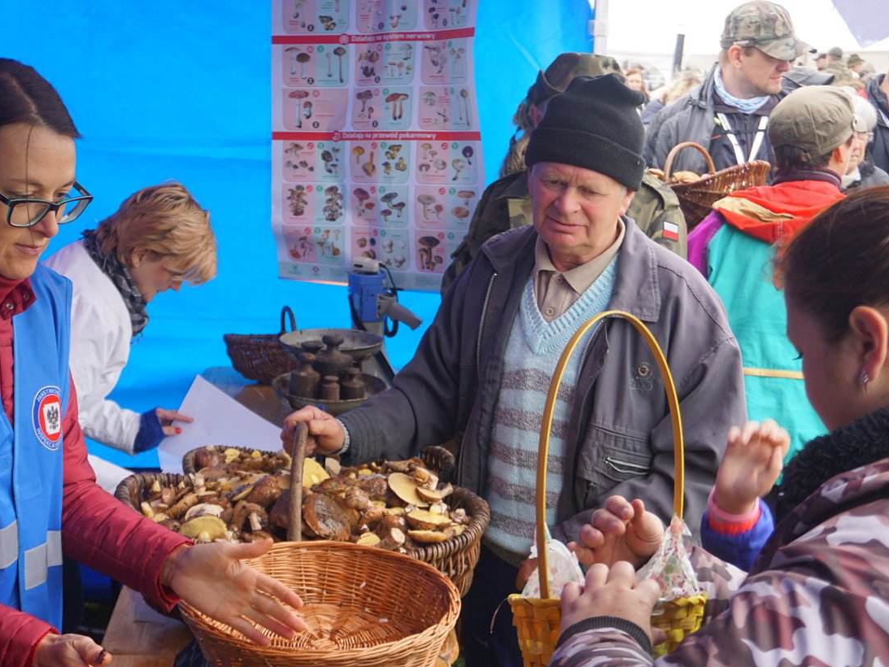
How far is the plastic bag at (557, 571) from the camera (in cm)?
156.2
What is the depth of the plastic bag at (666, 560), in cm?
143.7
